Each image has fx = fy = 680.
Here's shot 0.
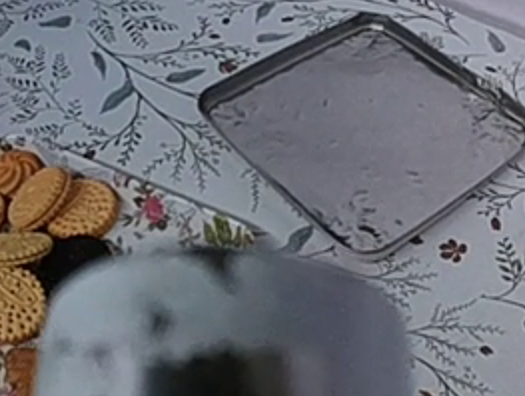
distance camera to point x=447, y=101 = 0.48 m
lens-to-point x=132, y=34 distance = 0.55 m
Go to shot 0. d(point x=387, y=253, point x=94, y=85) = 0.26 m
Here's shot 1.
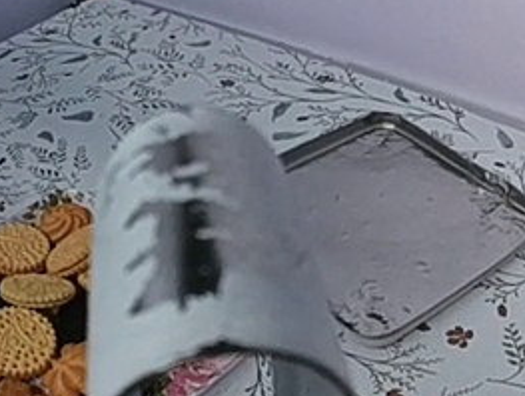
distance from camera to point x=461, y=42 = 0.59 m
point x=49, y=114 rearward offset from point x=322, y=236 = 0.14 m
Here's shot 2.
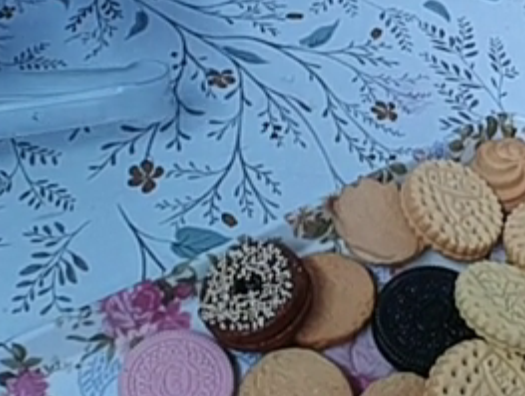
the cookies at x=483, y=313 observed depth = 0.23 m
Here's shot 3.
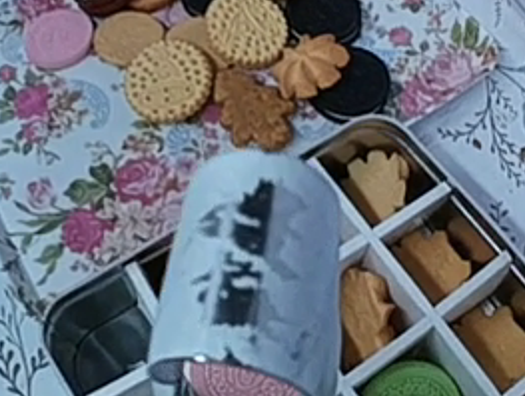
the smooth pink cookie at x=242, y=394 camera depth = 0.24 m
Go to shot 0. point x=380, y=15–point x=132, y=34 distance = 0.21 m
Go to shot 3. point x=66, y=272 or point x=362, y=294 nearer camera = point x=362, y=294
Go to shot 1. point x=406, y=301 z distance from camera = 0.42 m
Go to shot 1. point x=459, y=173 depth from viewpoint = 0.52 m
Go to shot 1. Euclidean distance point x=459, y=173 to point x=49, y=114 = 0.37 m
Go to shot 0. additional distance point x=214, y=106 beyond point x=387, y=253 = 0.09 m
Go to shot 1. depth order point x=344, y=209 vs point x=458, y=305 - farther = point x=344, y=209
